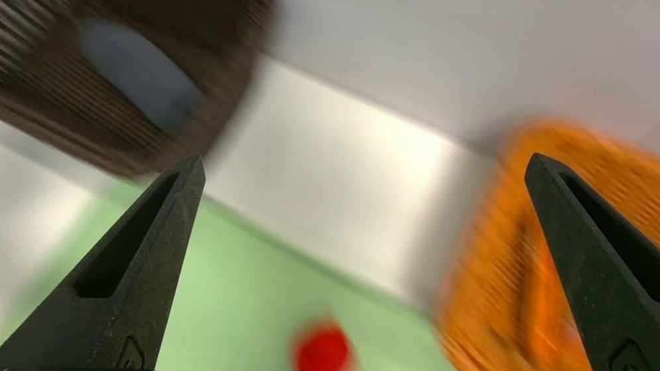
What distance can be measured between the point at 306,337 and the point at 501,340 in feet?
0.489

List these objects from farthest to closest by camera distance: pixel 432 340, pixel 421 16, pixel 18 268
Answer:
pixel 18 268, pixel 432 340, pixel 421 16

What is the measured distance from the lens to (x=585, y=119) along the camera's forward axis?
1.026 feet

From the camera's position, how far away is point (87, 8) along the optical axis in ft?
1.554

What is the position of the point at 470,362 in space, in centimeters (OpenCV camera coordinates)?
(8.4, 10.6, 25.5)

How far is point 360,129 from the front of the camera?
16.82 inches

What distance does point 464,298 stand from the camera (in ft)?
0.883

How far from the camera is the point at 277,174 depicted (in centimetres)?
40.8

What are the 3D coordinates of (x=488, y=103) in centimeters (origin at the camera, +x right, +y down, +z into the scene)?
(12.9, -6.7, 34.9)

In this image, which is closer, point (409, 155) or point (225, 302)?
point (225, 302)

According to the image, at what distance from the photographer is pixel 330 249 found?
14.80 inches

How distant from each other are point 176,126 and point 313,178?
5.38 inches

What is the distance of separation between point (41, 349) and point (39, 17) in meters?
0.508

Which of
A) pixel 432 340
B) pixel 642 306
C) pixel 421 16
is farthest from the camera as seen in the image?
pixel 432 340

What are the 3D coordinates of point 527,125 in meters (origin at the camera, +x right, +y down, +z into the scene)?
(0.146, -0.044, 0.317)

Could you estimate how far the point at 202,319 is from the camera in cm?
35.2

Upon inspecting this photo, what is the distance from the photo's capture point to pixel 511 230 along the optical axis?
0.357m

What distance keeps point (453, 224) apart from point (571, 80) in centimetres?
15.2

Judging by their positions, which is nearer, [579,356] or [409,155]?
[579,356]

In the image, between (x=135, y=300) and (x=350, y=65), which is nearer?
(x=135, y=300)

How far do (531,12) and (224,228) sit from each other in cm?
28.9

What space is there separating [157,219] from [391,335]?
0.292m

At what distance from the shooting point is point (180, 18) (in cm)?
42.6
